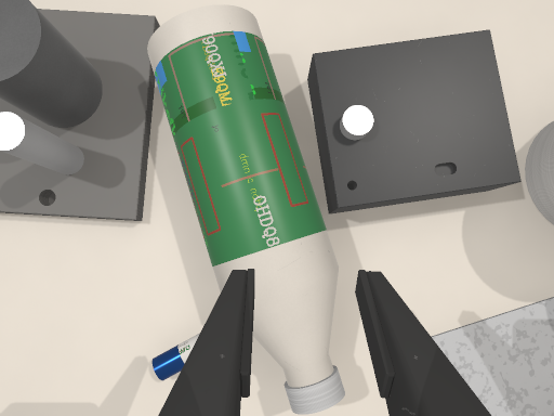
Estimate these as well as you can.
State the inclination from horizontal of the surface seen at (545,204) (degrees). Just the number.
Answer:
90
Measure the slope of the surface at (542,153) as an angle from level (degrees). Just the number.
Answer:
90
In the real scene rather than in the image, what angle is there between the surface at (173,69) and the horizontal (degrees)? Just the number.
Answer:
36
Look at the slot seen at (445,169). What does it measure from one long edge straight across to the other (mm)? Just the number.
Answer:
7
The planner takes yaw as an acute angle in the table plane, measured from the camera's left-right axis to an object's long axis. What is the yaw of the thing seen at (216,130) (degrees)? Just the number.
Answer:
72
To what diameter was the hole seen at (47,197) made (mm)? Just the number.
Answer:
10
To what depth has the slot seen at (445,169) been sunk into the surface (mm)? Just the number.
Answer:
4
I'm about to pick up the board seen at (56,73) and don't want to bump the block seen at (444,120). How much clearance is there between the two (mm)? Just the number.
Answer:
99
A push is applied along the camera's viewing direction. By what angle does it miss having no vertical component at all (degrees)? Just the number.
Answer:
84
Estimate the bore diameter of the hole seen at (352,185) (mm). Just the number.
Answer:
5
